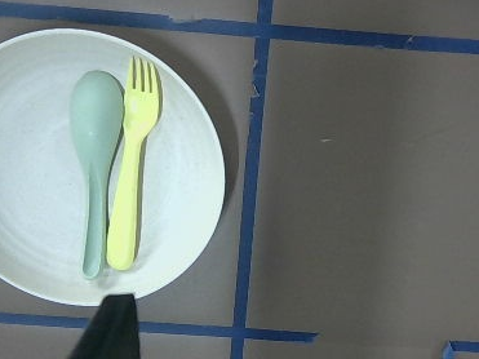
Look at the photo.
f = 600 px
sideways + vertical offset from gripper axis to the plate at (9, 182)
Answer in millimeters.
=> 208 mm to the left and 34 mm down
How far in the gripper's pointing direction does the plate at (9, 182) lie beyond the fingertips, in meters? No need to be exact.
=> approximately 0.27 m
